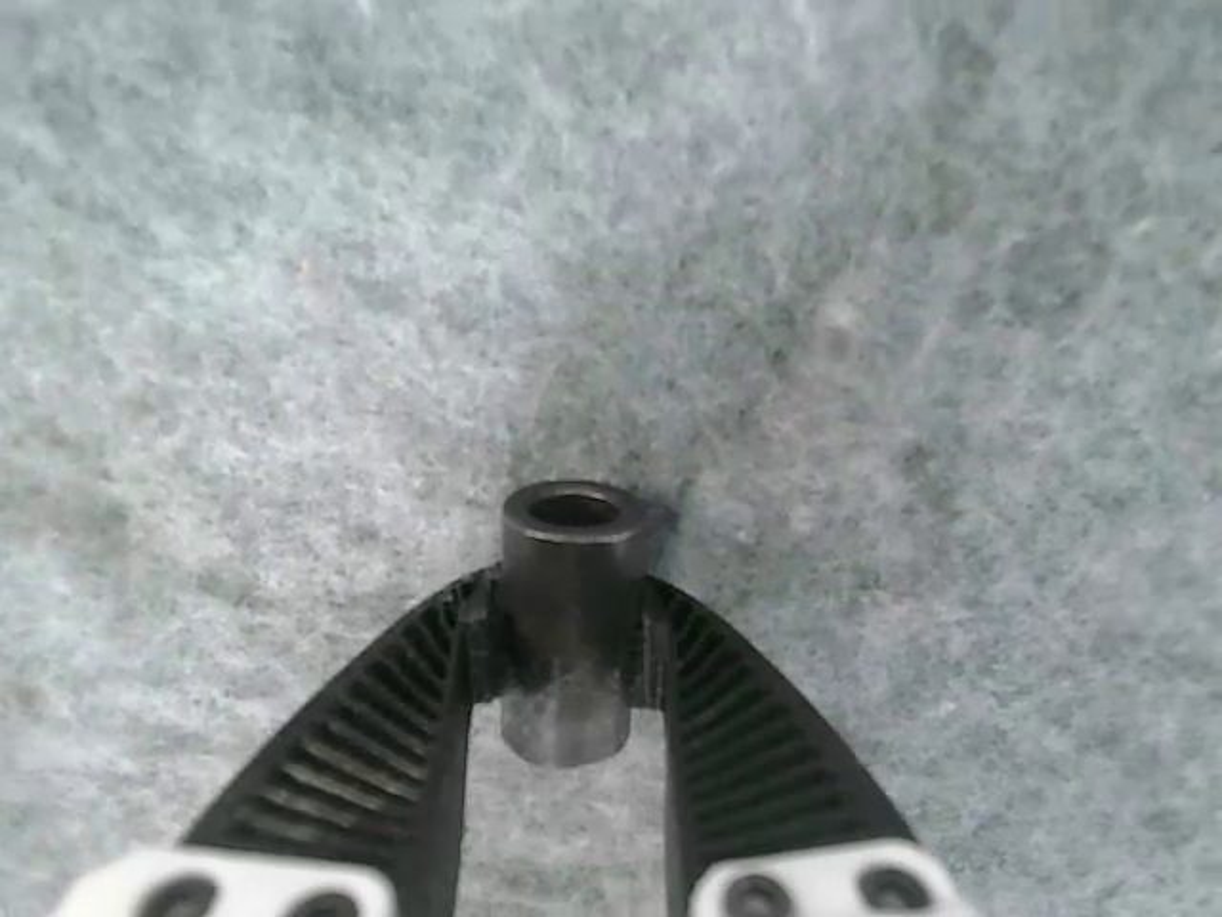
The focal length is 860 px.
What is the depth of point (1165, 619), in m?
0.125
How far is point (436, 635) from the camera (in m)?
0.108
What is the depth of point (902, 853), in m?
0.077
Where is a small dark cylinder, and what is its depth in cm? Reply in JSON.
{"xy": [579, 539], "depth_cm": 10.2}
